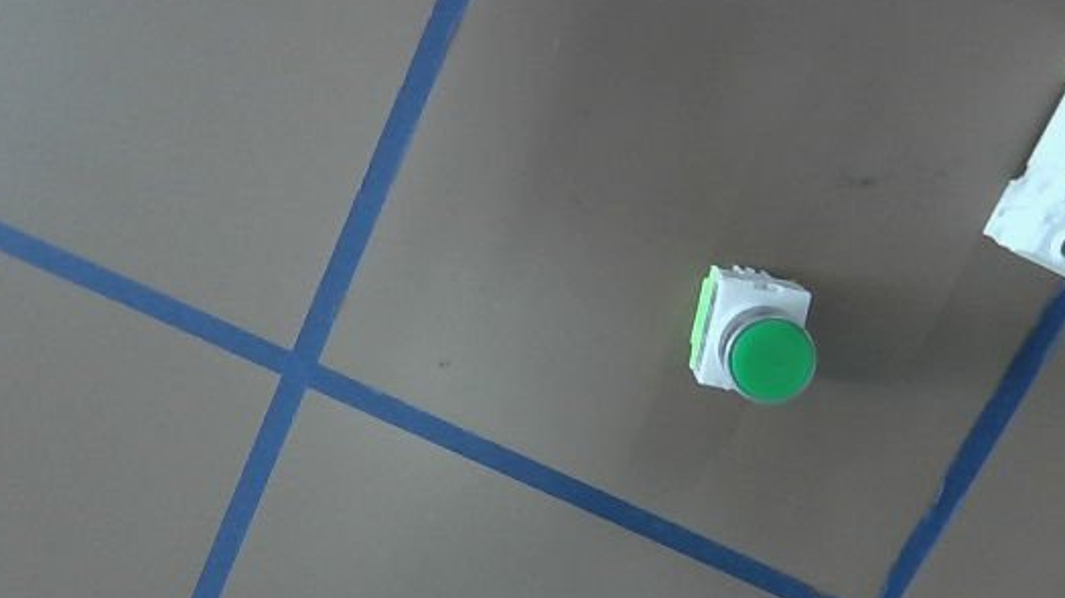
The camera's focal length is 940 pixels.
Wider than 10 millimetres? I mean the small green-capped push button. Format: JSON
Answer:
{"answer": true}
